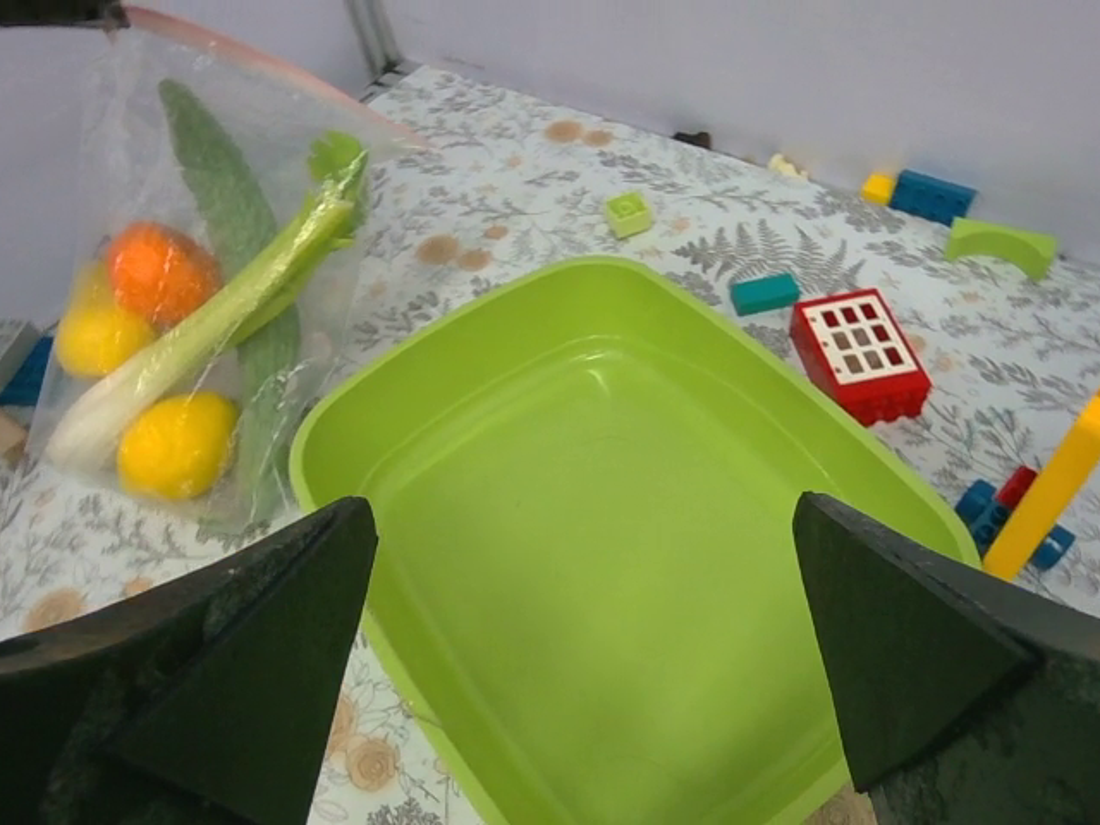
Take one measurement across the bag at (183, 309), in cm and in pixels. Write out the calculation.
Real span ≈ 30.8 cm
Edge pixels: (120, 488), (274, 58)
Span in the image = √((274 − 120)² + (488 − 58)²) = 457 px
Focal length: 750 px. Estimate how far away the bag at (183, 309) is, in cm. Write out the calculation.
Distance from the camera = focal length × real span / span in the image = 750 × 30.8 / 457 = 50.5 cm
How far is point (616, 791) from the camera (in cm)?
39.3
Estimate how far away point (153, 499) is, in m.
0.516
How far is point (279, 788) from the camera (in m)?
0.106
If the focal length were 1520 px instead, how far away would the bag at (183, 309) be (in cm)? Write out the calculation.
Distance from the camera = focal length × real span / span in the image = 1520 × 30.8 / 457 = 102.4 cm
